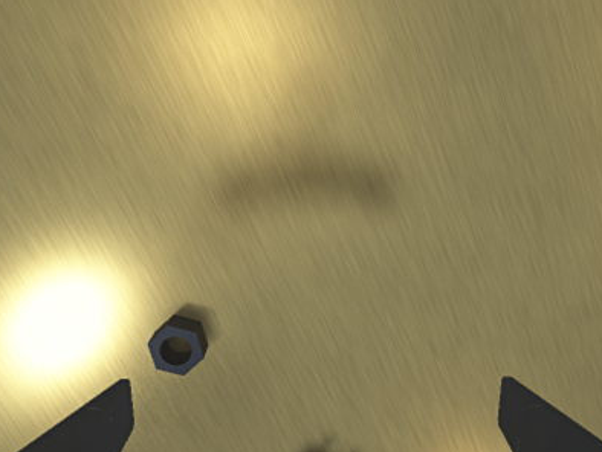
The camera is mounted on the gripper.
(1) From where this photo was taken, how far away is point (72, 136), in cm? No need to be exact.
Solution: about 25 centimetres
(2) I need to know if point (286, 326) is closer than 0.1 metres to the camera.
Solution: no
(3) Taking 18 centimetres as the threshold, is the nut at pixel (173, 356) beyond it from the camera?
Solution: yes
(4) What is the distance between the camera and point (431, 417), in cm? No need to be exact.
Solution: about 29 centimetres
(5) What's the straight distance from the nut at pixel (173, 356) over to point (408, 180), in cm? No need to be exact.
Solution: about 15 centimetres
